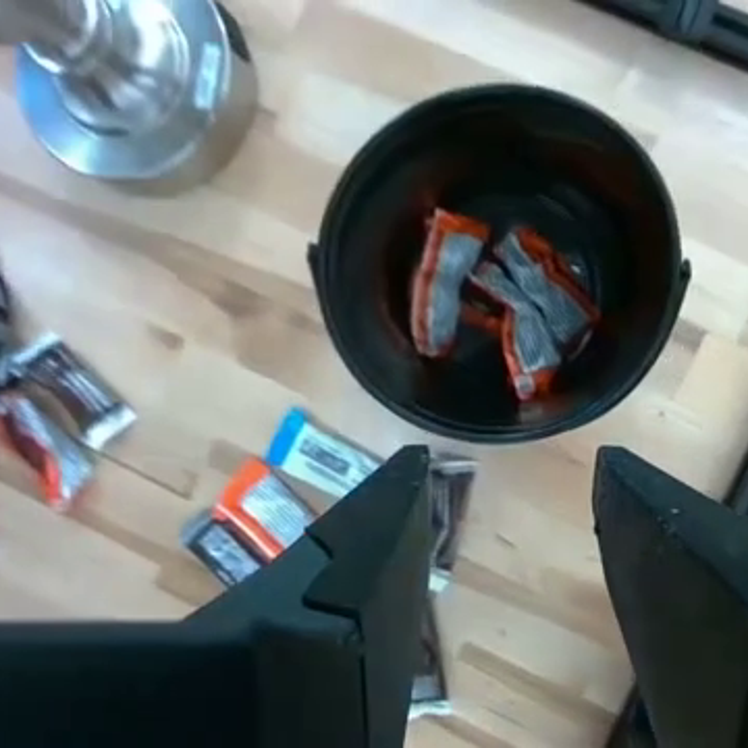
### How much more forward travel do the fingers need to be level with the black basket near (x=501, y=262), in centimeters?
Approximately 28.0 cm.

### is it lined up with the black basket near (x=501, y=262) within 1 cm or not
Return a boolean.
false

